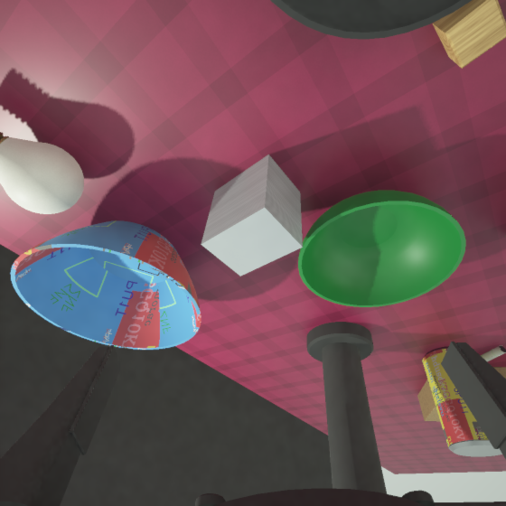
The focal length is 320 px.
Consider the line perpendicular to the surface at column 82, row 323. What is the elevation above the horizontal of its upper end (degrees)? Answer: 22 deg
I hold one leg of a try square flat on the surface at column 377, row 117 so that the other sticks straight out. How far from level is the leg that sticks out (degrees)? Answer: 90 deg
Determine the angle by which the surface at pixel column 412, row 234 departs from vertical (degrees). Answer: 54 deg
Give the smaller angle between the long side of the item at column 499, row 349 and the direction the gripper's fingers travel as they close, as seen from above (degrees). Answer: 74 deg
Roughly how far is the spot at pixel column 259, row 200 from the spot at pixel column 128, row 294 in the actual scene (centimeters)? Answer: 24.3 centimeters
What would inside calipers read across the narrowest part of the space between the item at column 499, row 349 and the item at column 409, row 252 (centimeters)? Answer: 24.4 centimeters
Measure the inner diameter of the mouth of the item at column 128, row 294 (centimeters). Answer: 16.7 centimeters
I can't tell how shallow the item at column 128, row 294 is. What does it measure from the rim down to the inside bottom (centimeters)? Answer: 6.7 centimeters
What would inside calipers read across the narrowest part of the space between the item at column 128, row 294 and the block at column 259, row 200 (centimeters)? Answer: 4.7 centimeters
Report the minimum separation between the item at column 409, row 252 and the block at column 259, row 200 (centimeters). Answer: 1.0 centimeters
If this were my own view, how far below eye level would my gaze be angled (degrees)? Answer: 43 deg
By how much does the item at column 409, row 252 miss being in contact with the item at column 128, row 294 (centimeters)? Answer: 9.7 centimeters
